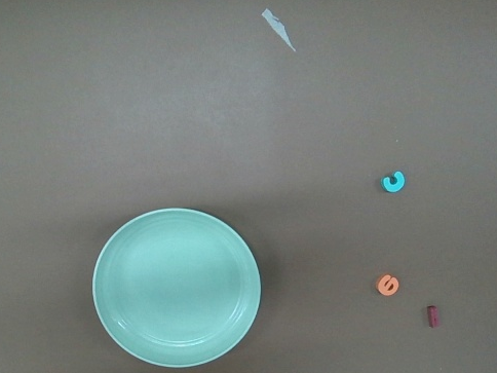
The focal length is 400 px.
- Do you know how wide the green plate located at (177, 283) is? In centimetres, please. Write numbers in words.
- Twenty centimetres.
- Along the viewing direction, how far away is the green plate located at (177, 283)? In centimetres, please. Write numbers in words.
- Forty-nine centimetres.
